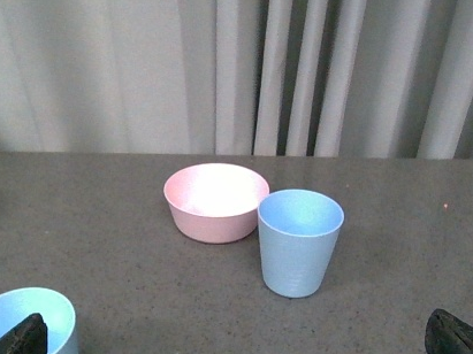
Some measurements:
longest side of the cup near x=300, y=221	4.1in.
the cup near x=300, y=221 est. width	2.6in.
